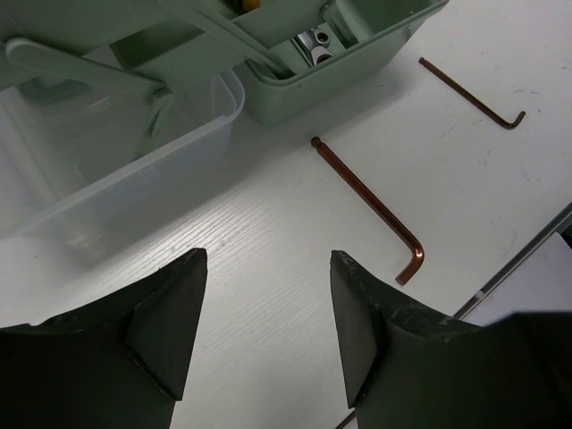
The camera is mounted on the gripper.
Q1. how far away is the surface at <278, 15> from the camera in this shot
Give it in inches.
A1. 9.4 in.

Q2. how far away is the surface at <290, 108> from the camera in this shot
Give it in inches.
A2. 13.7 in.

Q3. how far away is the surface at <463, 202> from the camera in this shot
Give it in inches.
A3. 15.6 in.

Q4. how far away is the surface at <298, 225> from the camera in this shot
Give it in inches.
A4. 14.3 in.

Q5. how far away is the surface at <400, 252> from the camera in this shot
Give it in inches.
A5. 14.6 in.

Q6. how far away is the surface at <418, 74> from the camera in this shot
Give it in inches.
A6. 16.9 in.

